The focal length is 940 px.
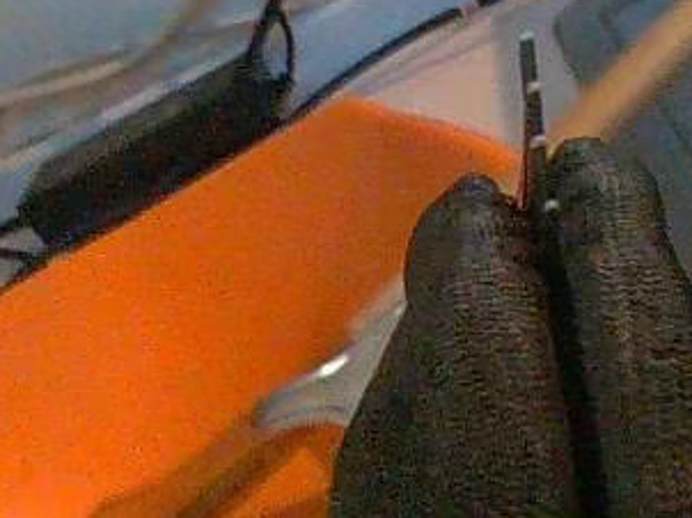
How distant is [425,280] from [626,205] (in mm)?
20

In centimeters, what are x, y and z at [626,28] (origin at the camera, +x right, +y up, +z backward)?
(10.9, 8.9, -34.7)

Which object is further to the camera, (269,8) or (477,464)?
(269,8)

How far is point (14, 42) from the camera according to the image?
18.92 inches

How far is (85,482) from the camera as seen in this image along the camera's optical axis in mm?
274

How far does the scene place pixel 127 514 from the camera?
0.27 meters

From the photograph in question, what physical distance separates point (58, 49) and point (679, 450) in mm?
469

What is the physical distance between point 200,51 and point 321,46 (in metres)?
0.06

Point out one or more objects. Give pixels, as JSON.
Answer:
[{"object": "metal utensil", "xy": [324, 393]}]

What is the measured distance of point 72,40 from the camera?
0.48 meters

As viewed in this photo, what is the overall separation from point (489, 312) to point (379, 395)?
1.0 cm

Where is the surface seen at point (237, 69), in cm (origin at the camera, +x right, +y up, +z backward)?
(-5.1, 9.0, -44.3)

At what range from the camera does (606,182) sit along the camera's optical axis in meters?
0.09

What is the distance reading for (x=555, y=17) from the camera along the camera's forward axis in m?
0.38

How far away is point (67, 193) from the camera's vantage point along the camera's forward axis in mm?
460

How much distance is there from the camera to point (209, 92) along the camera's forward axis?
17.69 inches

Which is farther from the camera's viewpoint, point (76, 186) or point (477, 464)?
point (76, 186)
